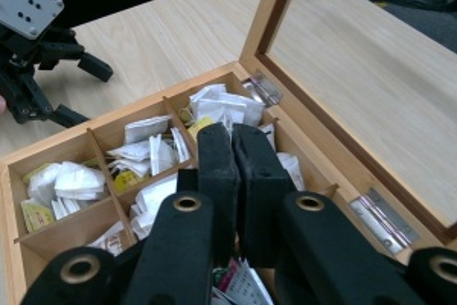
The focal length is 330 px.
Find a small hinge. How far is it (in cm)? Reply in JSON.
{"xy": [393, 232], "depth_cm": 20.5}
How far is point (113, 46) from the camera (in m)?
0.46
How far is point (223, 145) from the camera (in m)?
0.09
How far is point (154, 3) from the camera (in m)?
0.53
